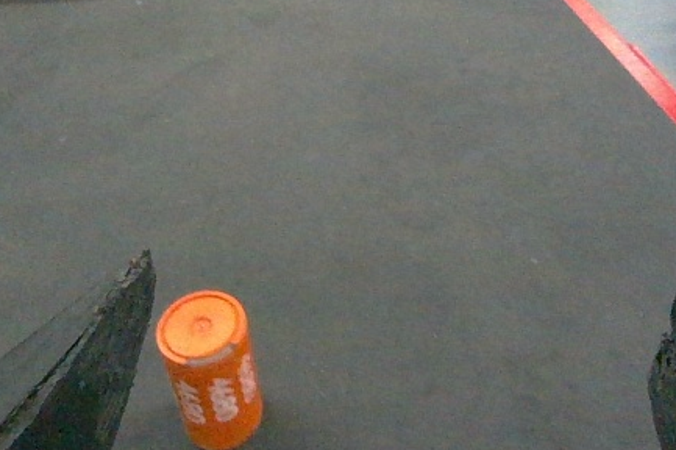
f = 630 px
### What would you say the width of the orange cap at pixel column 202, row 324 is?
1.7 inches.

